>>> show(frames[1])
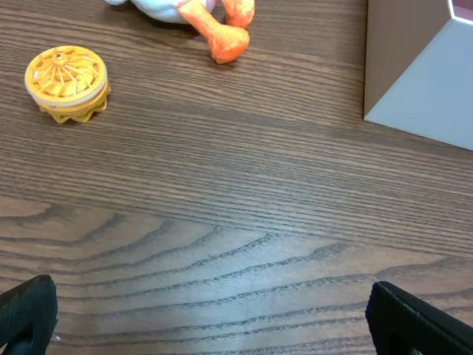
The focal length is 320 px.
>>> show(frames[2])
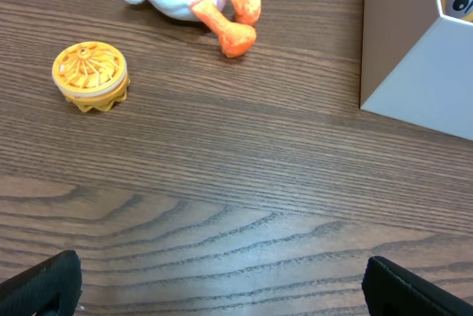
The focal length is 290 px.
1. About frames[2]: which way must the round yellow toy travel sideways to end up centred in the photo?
Right.
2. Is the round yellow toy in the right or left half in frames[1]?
Left.
